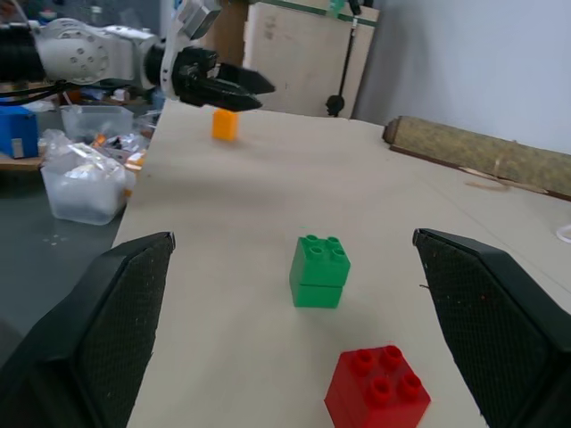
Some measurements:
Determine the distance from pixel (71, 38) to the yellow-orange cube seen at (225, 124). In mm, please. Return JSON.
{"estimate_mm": 231}
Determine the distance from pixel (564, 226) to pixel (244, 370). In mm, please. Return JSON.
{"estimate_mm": 484}
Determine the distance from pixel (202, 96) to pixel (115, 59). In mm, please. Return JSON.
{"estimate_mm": 92}
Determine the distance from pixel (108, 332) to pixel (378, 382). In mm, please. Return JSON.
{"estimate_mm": 126}
